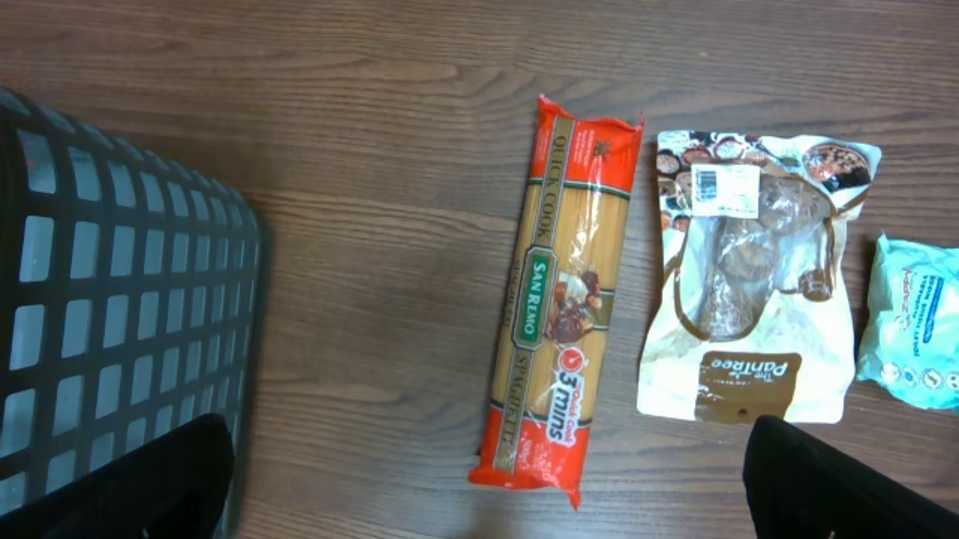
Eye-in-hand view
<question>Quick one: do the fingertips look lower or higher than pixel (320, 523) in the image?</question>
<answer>Higher</answer>
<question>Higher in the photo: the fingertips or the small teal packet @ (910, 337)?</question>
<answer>The small teal packet @ (910, 337)</answer>
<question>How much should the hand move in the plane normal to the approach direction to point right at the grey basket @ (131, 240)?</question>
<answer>Left by 17.7 centimeters, down by 2.1 centimeters</answer>
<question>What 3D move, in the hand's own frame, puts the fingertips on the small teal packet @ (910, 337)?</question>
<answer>Right by 31.6 centimeters, down by 12.8 centimeters, forward by 22.8 centimeters</answer>
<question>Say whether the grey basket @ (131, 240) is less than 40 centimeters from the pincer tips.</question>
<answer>Yes</answer>
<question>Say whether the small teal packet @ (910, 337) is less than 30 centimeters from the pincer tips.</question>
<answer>No</answer>
